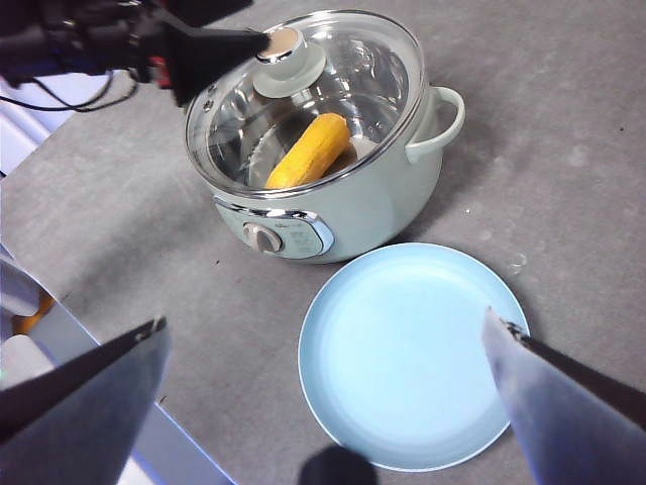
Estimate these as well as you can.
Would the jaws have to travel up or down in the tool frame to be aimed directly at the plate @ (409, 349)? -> down
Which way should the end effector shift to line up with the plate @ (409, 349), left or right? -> right
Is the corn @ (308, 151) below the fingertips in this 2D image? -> no
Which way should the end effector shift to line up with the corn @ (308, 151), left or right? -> left
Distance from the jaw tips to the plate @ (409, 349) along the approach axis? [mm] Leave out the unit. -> 233
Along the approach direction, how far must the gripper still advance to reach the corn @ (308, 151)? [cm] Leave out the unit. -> 34.9
